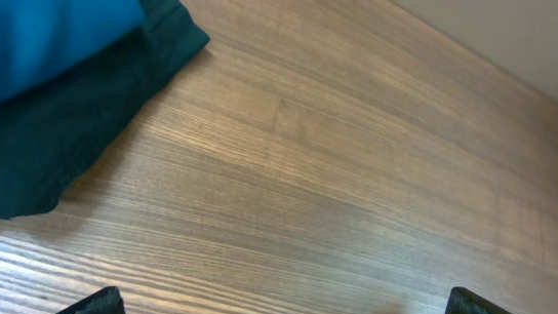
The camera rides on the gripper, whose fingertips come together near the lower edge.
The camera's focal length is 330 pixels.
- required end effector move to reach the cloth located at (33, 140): 163 mm to the left, 5 mm up, 131 mm forward
